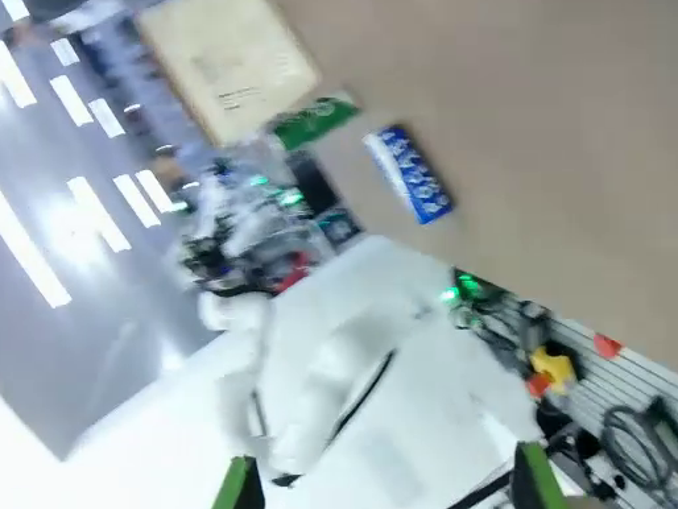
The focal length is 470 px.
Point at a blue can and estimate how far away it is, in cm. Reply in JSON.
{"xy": [391, 145], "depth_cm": 56.8}
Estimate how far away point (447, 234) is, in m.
0.679
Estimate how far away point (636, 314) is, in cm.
36.2
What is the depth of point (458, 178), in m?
0.528
